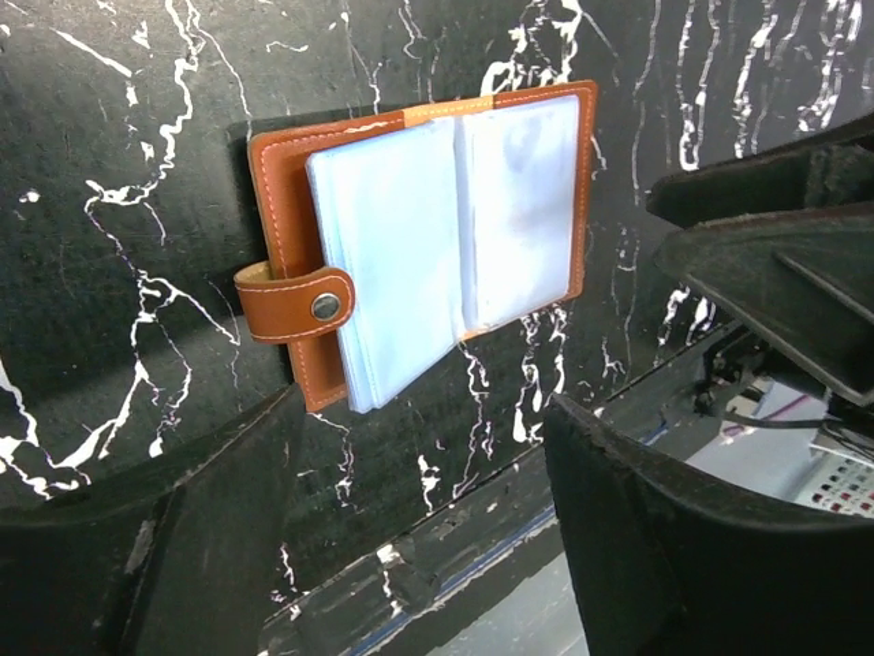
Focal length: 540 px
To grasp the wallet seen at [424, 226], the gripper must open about 0.10 m.
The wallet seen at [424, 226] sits 0.20 m from the camera.
